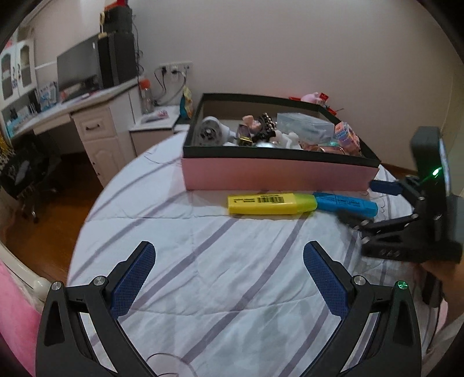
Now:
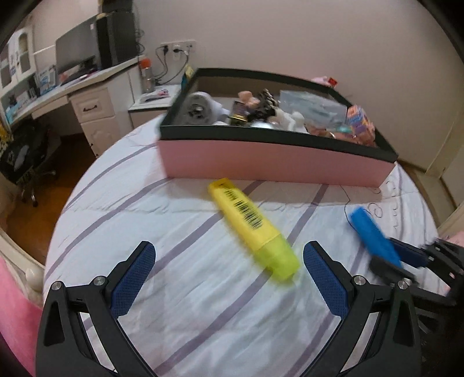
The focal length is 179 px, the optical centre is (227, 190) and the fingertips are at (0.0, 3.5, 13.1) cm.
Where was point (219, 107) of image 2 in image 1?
[227, 130]
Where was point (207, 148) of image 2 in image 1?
[222, 164]
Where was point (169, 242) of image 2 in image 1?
[196, 241]
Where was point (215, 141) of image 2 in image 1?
[228, 158]
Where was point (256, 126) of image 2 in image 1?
[261, 146]
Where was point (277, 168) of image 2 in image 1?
[279, 179]
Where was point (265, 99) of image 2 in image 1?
[266, 122]
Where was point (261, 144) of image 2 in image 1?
[265, 160]
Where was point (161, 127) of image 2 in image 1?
[184, 147]
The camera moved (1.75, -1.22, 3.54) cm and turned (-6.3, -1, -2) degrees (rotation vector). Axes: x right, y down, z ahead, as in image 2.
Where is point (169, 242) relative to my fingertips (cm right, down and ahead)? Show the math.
Match in image 1: (196, 241)
Lens distortion: small
With the camera's turn undone = (196, 241) rotated by (6.3, 1, 2) degrees = (199, 219)
Disparity in x = 199 - 169 = 30 px
Pixels from centre = 199 - 227 = -28 px
Depth = (focal length × move right - pixels from centre × move ahead) / disparity = (179 × 1.75 - (-28) × 3.54) / 30 = (313.25 - (-99.12)) / 30 = 412.37 / 30 = 13.7 cm
Right of the camera ≈ -4.8 cm
Down from the camera ≈ 4.3 cm
Offset = (right, down, depth) - fingertips = (-4.8, 4.3, 13.7) - (0.0, 3.5, 13.1) = (-4.8, 0.8, 0.6) cm
Between the fingers? maybe
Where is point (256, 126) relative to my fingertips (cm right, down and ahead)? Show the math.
Match in image 1: (261, 146)
Lens distortion: small
With the camera's turn undone = (261, 146) rotated by (6.3, 1, 2) degrees = (267, 126)
Disparity in x = 267 - 256 = 11 px
Pixels from centre = 267 - 227 = 40 px
Depth = (focal length × move right - pixels from centre × move ahead) / disparity = (179 × 1.75 - 40 × 3.54) / 11 = (313.25 - 141.6) / 11 = 171.65 / 11 = 15.6 cm
Right of the camera ≈ 2.7 cm
Down from the camera ≈ -5.9 cm
Offset = (right, down, depth) - fingertips = (2.7, -5.9, 15.6) - (0.0, 3.5, 13.1) = (2.7, -9.4, 2.5) cm
Between the fingers? no
